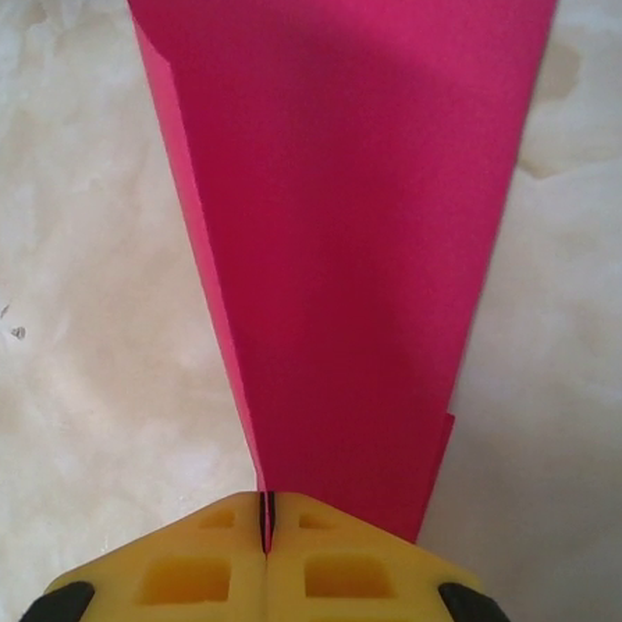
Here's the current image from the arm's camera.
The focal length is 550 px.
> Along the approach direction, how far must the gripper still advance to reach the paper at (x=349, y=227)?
About 0.036 m.
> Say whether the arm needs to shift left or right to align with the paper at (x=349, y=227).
Right.
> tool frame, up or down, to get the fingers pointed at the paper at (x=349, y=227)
Up.
